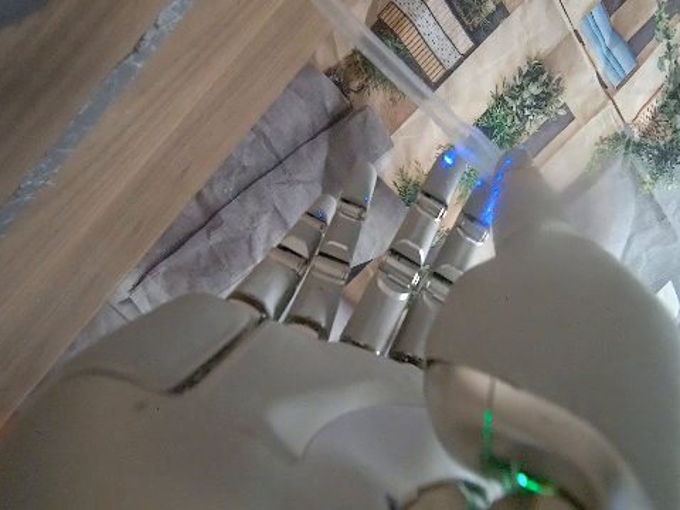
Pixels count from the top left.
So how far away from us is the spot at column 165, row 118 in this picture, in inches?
11.2 in
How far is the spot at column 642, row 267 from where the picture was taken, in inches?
20.6 in
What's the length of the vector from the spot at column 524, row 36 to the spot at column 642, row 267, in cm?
44.2 cm
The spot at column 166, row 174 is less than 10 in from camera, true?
nope
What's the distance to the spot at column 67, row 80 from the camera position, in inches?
7.4 in
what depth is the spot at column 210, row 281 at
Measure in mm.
491 mm
